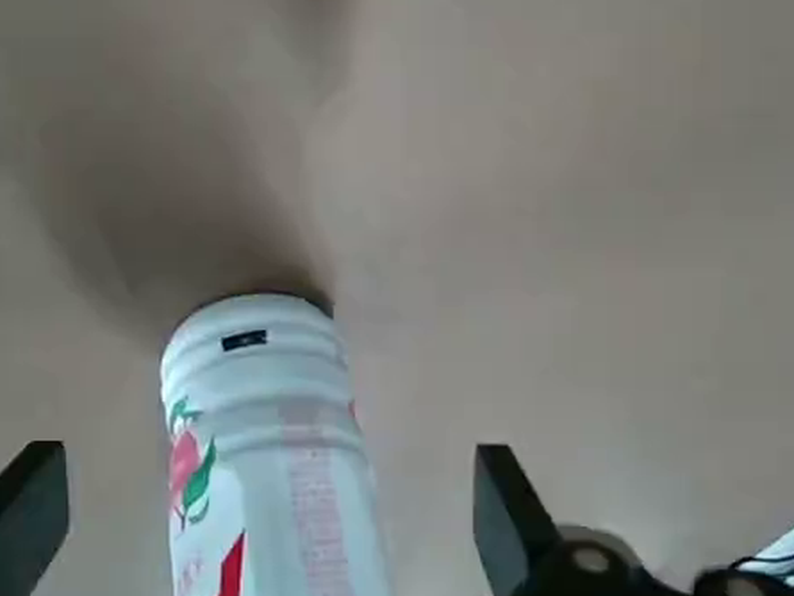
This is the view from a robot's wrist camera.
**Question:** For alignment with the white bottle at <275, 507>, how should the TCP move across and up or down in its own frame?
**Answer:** 0.1 inches to the left, then 1.1 inches down.

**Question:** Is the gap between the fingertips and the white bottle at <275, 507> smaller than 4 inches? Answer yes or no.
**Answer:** Yes.

